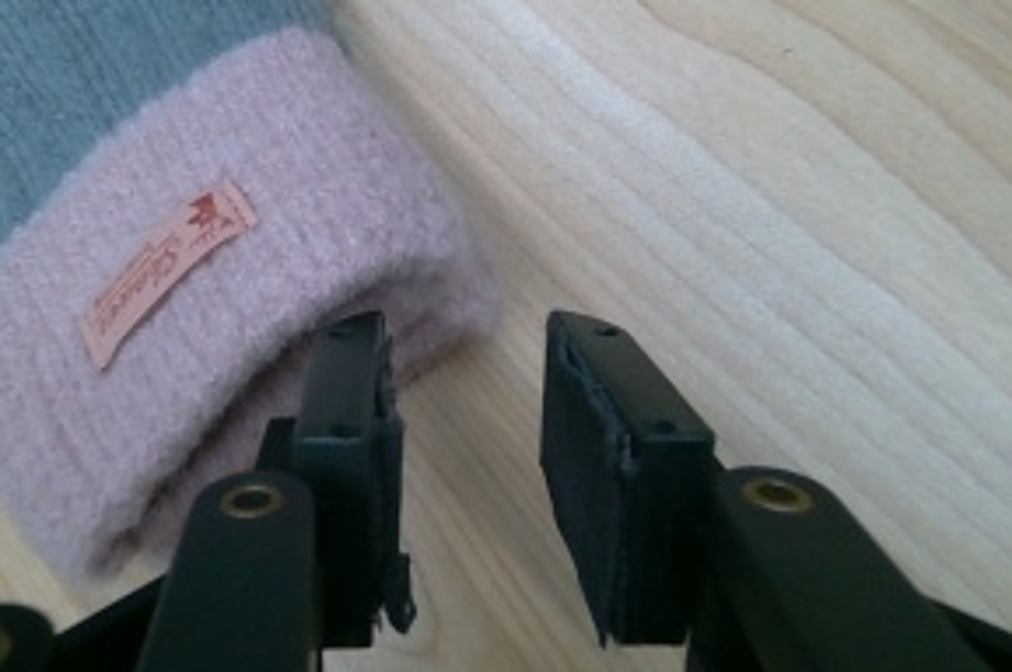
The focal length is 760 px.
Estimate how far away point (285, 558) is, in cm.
6.1
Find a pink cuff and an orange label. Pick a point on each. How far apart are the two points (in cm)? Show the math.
Pink cuff: at (187, 323), depth ~ 10.4 cm
Orange label: at (166, 274), depth ~ 10.7 cm
Gap in the image plane ~ 0.8 cm
Depth gap = 10.7 - 10.4 = 0.3 cm
Total distance = sqrt(gap in the image plane**2 + depth gap**2) = sqrt(0.8**2 + 0.3**2) = 0.9 cm
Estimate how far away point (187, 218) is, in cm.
10.9
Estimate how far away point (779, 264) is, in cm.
13.5
